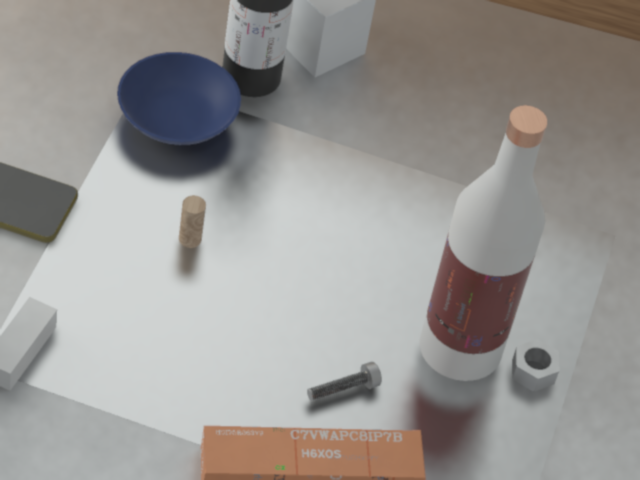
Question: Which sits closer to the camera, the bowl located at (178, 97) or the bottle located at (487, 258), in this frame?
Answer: The bottle

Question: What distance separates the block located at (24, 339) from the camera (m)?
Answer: 1.74m

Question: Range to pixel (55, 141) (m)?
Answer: 1.92m

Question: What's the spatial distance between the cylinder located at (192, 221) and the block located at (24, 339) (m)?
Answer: 0.20m

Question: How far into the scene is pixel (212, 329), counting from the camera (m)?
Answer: 1.80m

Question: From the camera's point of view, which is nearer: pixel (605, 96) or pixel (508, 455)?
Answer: Pixel (508, 455)

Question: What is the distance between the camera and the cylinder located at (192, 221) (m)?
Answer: 1.83m

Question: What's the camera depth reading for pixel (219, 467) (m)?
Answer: 1.67m

